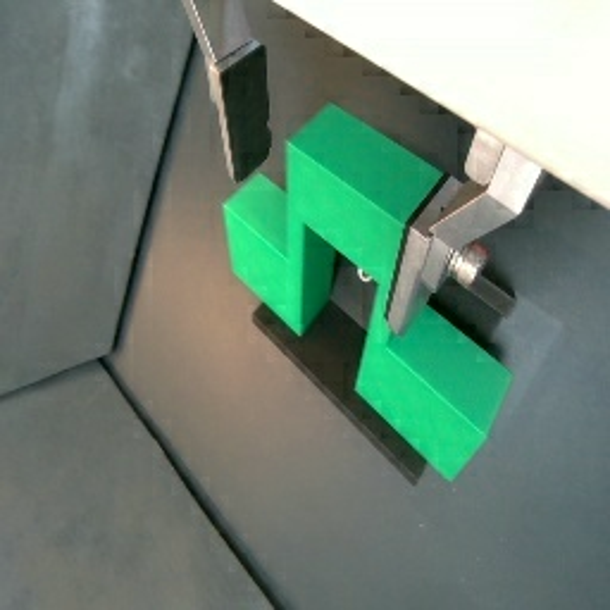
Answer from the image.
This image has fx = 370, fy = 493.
<question>Quick one: depth of the spot at pixel (127, 377)?</question>
<answer>359 mm.</answer>
<question>How far does the spot at pixel (237, 494) lie from the point of view of this shot?</question>
<answer>298 mm.</answer>
<question>Let me know the depth of the spot at pixel (187, 284).</question>
<answer>312 mm.</answer>
<question>How far away does the spot at pixel (380, 310) sit from the point where this was shot?</question>
<answer>162 mm.</answer>
<question>What's the camera's distance to the spot at pixel (103, 156)?</question>
<answer>301 mm.</answer>
<question>How far is the spot at pixel (127, 377) located from the spot at pixel (380, 310)?</question>
<answer>287 mm.</answer>
<question>what depth is the spot at pixel (244, 465) at</question>
<answer>293 mm.</answer>
